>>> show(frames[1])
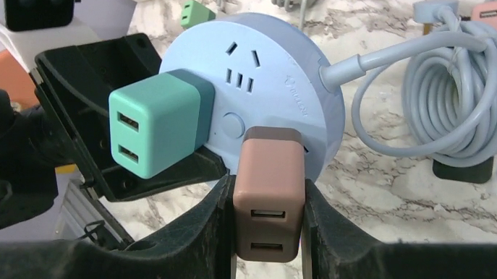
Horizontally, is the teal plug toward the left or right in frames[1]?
left
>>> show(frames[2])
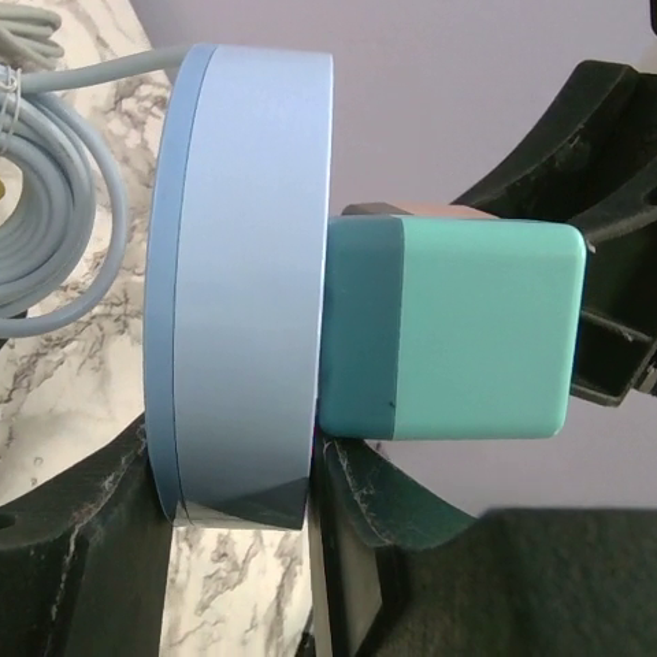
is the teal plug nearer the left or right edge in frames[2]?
right
